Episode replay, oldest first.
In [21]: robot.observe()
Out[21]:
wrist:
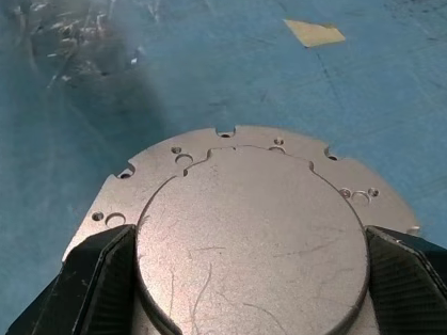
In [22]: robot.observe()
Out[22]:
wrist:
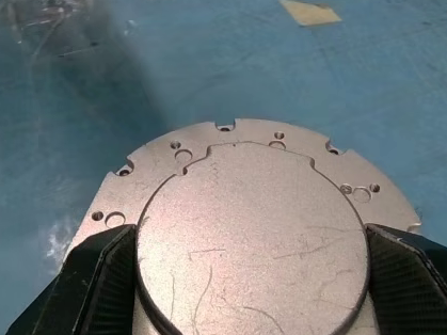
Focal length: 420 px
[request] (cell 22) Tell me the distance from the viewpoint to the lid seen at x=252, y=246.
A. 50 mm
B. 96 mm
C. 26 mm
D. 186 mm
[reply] B. 96 mm
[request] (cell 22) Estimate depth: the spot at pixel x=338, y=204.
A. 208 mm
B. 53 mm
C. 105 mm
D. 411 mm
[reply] C. 105 mm
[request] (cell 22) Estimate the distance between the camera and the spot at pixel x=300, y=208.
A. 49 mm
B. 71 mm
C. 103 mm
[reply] C. 103 mm
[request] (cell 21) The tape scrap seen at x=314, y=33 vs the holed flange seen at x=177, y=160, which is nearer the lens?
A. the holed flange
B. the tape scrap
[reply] A. the holed flange
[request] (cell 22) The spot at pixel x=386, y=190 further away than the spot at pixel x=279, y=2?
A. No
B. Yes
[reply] A. No
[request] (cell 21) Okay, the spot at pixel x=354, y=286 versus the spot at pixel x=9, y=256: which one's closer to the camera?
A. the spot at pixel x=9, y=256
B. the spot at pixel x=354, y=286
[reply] B. the spot at pixel x=354, y=286
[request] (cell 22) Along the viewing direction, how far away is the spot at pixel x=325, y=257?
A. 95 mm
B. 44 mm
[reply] A. 95 mm
